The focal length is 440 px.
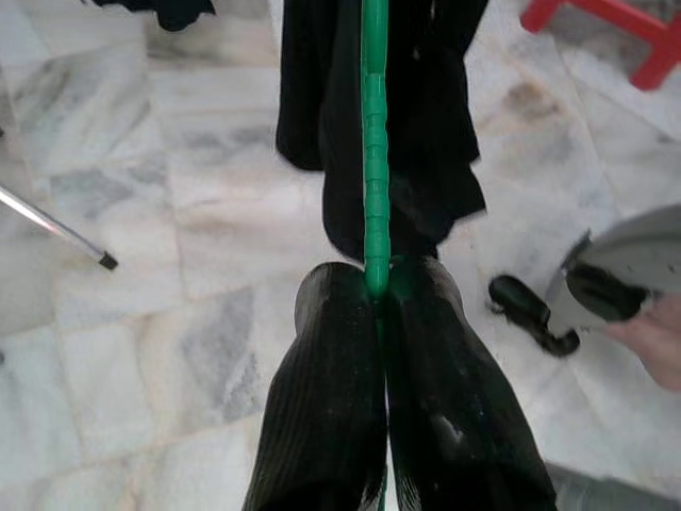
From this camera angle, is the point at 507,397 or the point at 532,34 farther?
the point at 532,34

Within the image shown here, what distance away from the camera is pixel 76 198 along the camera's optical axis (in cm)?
92.4

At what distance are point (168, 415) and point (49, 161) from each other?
625 millimetres

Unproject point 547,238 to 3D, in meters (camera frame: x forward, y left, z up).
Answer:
(0.873, -0.412, 0.029)

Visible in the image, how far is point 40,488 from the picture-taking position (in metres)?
0.78

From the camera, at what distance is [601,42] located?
99.8 cm

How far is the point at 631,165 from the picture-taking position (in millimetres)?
916

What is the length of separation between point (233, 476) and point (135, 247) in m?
0.49

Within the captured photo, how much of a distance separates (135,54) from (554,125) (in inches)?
38.62

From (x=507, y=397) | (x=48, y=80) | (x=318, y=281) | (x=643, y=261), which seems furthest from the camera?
(x=48, y=80)

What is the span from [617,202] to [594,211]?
2.19 inches

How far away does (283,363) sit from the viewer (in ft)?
0.23

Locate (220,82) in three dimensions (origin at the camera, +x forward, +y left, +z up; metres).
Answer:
(0.980, 0.287, 0.393)

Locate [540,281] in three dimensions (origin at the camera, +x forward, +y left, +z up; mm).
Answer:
(845, -384, -56)

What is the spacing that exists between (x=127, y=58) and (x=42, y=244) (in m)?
0.47

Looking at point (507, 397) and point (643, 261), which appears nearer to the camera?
point (507, 397)

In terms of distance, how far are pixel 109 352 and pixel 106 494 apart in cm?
25.5

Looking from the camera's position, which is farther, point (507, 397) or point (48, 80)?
point (48, 80)

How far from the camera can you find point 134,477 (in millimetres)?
782

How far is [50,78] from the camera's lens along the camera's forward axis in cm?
100.1

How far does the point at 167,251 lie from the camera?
888 millimetres

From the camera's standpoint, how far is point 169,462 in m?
0.79

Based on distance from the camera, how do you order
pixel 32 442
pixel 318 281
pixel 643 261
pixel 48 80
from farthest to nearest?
pixel 48 80
pixel 32 442
pixel 643 261
pixel 318 281
